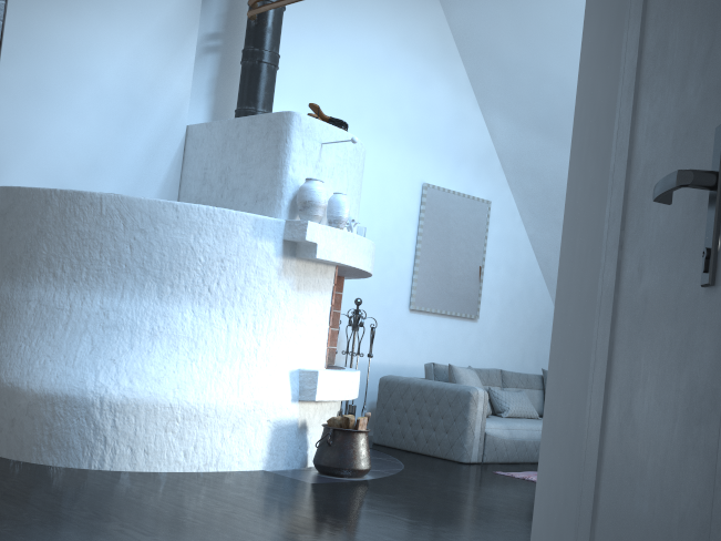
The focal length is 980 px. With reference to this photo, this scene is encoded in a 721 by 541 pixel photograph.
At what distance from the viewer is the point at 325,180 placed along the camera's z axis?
262 inches

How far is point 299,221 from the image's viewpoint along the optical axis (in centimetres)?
626

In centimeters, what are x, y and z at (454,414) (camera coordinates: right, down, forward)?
(76, 115, 786)

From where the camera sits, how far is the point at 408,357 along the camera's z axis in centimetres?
913

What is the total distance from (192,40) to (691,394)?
6465mm

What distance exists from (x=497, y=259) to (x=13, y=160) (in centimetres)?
514

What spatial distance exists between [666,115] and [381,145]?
23.7 feet

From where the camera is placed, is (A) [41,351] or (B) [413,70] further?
(B) [413,70]

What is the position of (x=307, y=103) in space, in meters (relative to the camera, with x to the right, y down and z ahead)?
(-0.44, -1.39, 8.25)

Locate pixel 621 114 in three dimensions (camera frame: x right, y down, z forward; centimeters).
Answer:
(55, -32, 206)

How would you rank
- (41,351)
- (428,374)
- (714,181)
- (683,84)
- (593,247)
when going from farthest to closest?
1. (428,374)
2. (41,351)
3. (593,247)
4. (683,84)
5. (714,181)

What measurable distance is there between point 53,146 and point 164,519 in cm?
319

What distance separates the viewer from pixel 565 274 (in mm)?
2646

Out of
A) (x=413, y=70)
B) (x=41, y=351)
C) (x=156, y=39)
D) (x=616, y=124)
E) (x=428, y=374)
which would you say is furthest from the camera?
(x=413, y=70)

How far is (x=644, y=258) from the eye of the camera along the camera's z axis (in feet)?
5.65

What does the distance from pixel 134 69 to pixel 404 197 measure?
9.81 ft

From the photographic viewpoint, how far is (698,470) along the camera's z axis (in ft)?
4.04

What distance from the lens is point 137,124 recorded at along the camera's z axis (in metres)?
6.98

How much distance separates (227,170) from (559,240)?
4.39 meters

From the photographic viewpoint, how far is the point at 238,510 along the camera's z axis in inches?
184

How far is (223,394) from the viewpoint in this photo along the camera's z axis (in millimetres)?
5908

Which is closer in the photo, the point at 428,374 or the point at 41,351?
the point at 41,351

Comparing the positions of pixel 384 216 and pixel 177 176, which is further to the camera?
pixel 384 216
